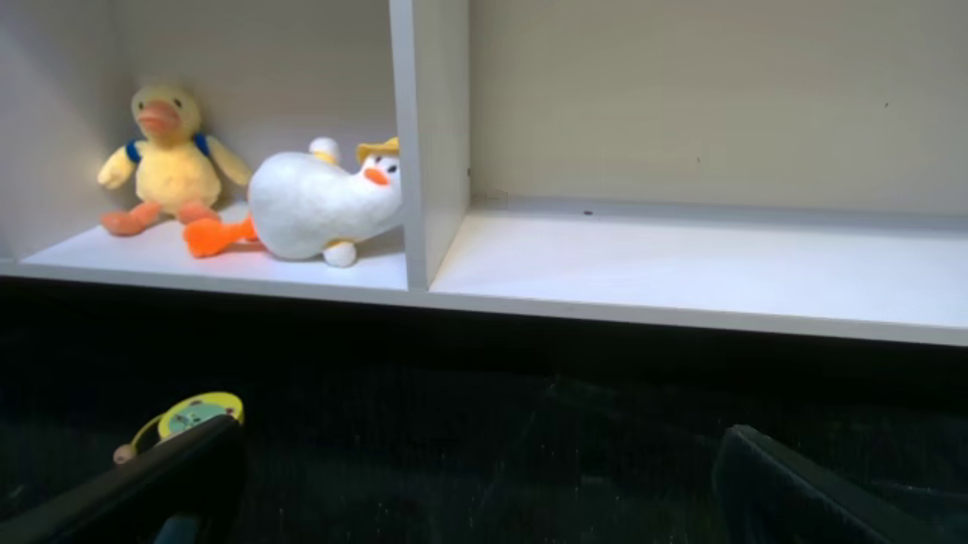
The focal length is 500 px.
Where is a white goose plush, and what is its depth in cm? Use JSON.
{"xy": [321, 209], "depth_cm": 33.5}
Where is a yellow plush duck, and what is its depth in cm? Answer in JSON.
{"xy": [173, 157], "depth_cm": 41.7}
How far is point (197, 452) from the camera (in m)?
0.08
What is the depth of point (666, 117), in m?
0.44
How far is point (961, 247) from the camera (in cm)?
39.3
